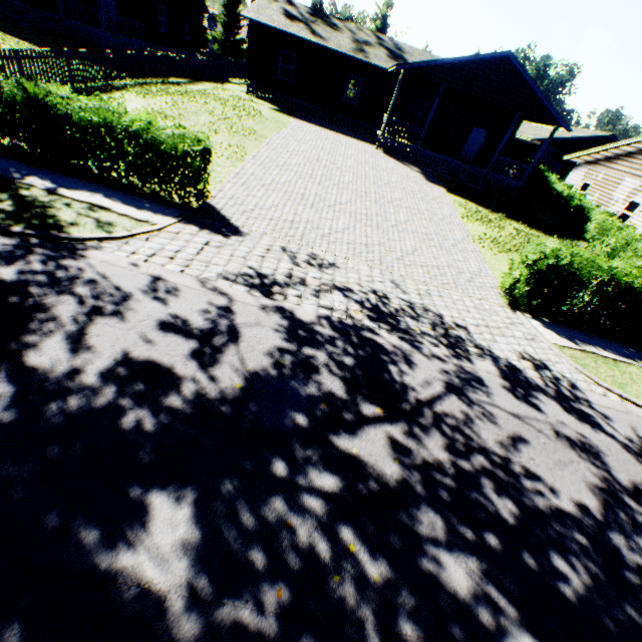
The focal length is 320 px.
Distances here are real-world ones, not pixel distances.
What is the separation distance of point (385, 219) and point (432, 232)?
2052mm

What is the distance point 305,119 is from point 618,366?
21.9 meters

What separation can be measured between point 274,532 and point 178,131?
924cm

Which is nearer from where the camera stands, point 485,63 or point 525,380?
point 525,380

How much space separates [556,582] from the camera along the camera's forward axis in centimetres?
380

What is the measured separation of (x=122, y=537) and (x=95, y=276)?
176 inches

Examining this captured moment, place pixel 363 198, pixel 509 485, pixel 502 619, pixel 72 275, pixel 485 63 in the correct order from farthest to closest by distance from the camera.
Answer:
pixel 485 63 → pixel 363 198 → pixel 72 275 → pixel 509 485 → pixel 502 619

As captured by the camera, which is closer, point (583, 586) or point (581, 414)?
point (583, 586)

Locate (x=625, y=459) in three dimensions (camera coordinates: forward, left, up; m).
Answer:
(5.87, -5.57, -2.54)

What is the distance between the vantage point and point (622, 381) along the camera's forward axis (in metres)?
8.05

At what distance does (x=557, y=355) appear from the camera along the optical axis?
27.1ft

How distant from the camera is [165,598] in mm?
2762

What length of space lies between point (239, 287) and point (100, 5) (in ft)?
82.0

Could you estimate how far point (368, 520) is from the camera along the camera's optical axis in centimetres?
376

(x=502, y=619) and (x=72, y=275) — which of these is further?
(x=72, y=275)

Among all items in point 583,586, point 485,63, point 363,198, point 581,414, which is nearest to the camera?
point 583,586

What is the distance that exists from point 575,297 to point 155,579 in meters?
11.5

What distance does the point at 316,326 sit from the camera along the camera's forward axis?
20.9 ft

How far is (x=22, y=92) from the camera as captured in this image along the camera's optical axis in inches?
308

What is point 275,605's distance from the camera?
9.62 ft

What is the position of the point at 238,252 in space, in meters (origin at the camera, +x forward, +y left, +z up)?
(7.75, 2.00, 1.66)

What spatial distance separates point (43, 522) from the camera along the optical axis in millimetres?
2924

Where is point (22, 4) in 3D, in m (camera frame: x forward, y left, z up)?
(19.44, 18.07, 19.16)
